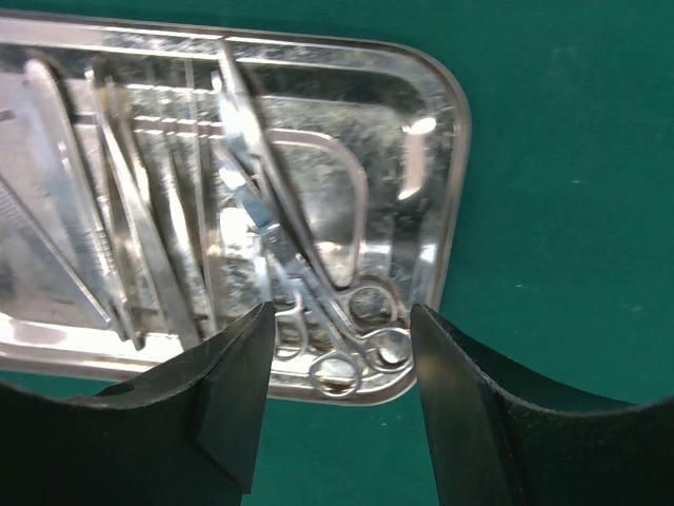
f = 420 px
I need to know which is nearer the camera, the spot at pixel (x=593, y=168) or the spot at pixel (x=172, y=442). the spot at pixel (x=172, y=442)
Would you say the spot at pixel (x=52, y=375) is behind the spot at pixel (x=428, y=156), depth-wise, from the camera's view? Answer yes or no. yes
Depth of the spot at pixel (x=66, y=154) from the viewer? 17.6 centimeters
